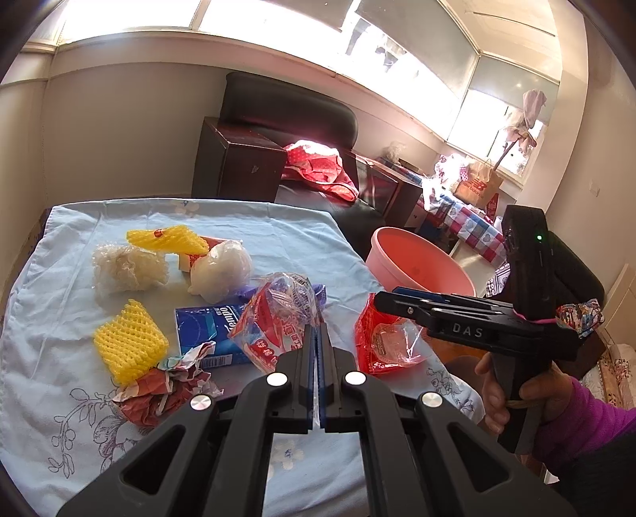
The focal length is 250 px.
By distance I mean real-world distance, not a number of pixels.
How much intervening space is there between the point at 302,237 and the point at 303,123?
3.252 feet

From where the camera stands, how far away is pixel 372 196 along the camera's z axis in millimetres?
1110

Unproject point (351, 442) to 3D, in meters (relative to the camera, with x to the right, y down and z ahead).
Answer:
(0.029, 0.141, 0.164)

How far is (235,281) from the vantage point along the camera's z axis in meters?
0.231

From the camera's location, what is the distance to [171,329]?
0.646 feet

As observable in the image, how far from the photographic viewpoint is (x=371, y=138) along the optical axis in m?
1.674

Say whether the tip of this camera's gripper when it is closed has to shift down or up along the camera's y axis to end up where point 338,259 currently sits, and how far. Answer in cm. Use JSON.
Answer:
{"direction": "up", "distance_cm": 5.1}

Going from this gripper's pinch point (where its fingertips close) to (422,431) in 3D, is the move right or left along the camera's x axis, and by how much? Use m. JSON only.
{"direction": "right", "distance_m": 0.032}

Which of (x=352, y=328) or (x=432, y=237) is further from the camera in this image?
(x=432, y=237)

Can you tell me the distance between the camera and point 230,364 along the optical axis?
190mm

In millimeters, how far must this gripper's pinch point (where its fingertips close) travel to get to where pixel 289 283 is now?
35

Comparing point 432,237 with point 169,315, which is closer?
point 169,315

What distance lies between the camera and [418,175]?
5.802 ft

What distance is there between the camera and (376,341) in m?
0.249

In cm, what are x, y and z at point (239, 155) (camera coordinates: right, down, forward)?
(-20.3, -30.6, 58.3)

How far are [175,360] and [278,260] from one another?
213mm

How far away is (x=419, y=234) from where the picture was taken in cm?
216.6

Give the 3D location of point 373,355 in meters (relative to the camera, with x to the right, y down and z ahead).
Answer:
(0.059, 0.087, 0.235)

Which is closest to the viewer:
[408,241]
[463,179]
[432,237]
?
[408,241]

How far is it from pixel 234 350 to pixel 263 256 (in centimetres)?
17.5

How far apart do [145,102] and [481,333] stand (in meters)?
1.381

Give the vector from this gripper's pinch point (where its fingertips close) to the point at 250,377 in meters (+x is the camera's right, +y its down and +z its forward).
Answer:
(-0.056, 0.057, 0.061)

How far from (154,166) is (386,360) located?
1361 millimetres

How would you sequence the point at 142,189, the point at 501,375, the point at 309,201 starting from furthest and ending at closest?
the point at 142,189
the point at 309,201
the point at 501,375

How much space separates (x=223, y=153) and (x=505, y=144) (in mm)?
2228

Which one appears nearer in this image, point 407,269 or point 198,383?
point 198,383

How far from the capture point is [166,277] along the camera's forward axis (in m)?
0.223
